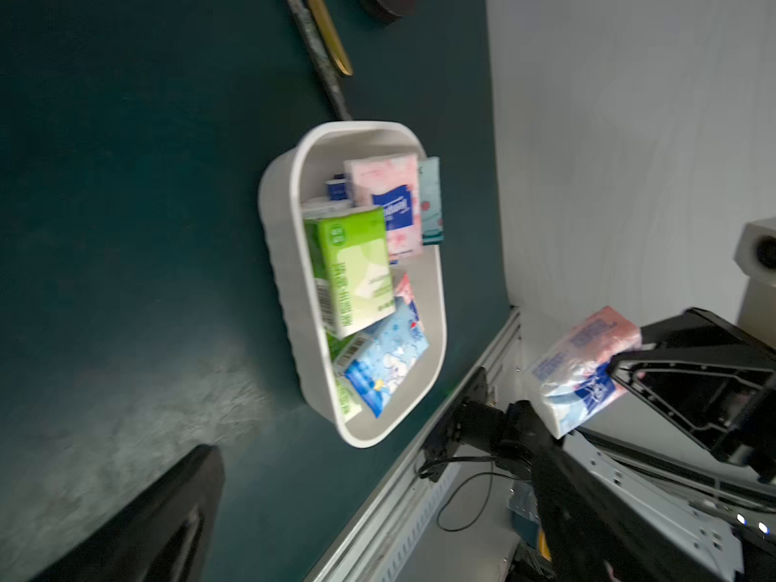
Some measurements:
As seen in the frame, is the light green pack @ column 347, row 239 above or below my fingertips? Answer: above
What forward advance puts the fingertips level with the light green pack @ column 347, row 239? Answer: approximately 0.132 m
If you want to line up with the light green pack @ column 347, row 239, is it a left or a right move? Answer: left
